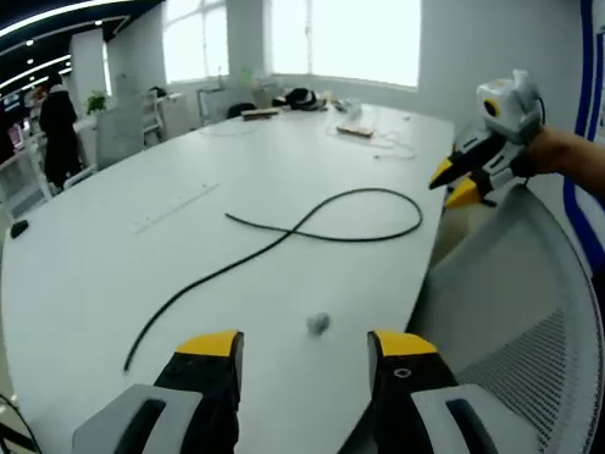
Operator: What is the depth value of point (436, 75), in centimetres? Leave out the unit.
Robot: 170.5
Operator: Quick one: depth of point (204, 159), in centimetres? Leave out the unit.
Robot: 86.1
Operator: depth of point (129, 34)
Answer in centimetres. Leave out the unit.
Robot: 313.2
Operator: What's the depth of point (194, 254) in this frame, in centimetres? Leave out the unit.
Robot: 46.8
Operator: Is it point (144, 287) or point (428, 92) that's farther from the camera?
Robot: point (428, 92)
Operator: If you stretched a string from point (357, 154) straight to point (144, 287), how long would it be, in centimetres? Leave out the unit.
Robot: 79.4
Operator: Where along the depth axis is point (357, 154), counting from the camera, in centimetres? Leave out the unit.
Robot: 89.7
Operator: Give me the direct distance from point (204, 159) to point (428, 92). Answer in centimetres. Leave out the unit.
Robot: 197.4
